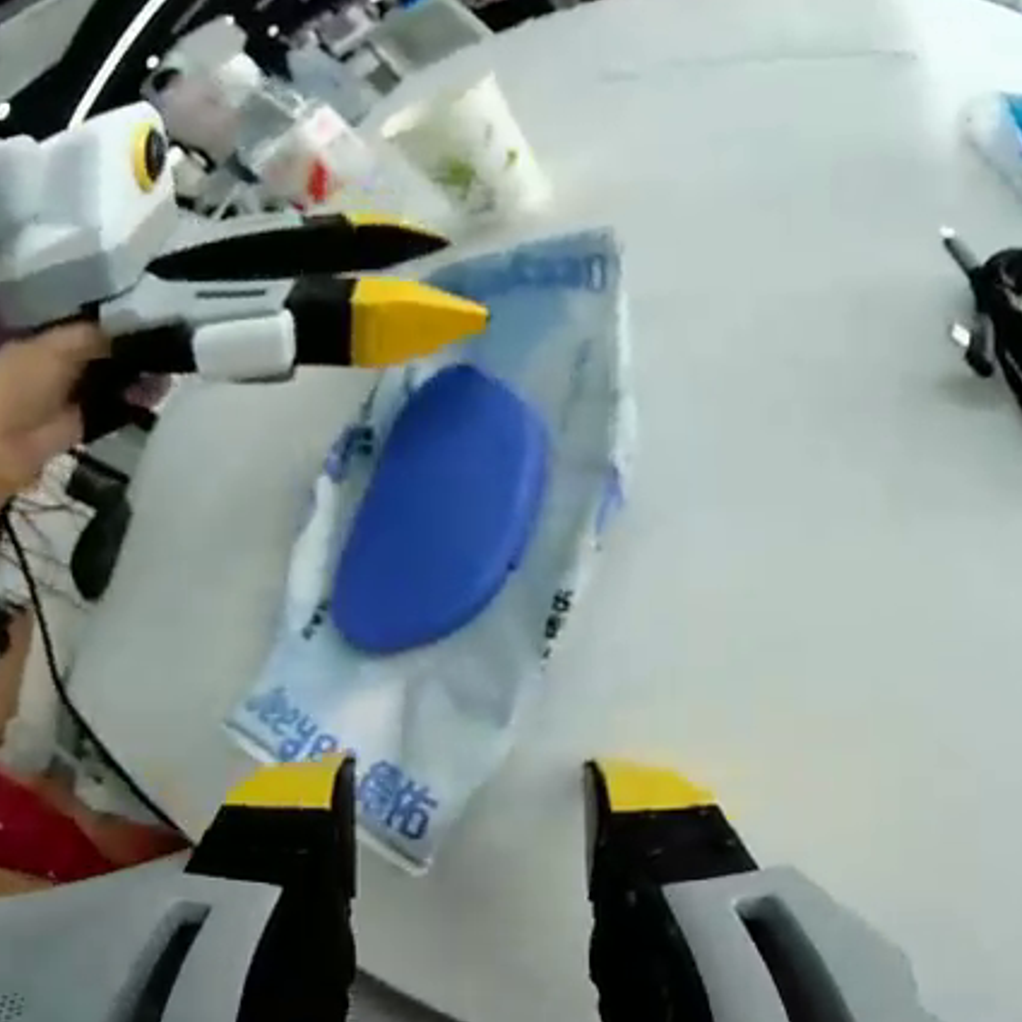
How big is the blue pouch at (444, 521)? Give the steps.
Real size ~ 9.8 cm
Edge pixels: (390, 653), (503, 380)
Size in pixels = sqrt((503 - 390)**2 + (653 - 380)**2) = 295 px
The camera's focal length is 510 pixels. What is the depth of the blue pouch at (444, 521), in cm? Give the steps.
Distance = focal length * real size / size in pixels = 510 * 9.8 / 295 = 16.9 cm
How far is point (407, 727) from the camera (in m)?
0.142
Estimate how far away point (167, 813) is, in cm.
20.5
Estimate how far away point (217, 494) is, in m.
0.287
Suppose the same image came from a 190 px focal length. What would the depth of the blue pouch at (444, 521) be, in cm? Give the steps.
Distance = focal length * real size / size in pixels = 190 * 9.8 / 295 = 6.3 cm
